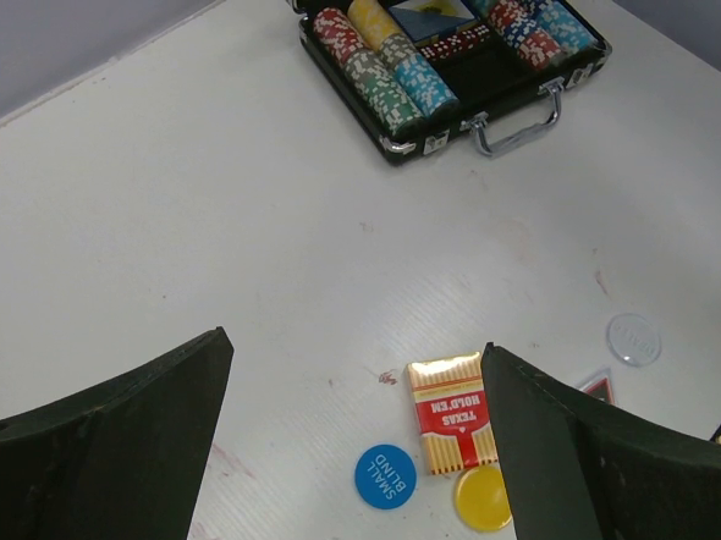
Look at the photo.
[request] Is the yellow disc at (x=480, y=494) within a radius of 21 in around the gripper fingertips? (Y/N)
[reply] Y.
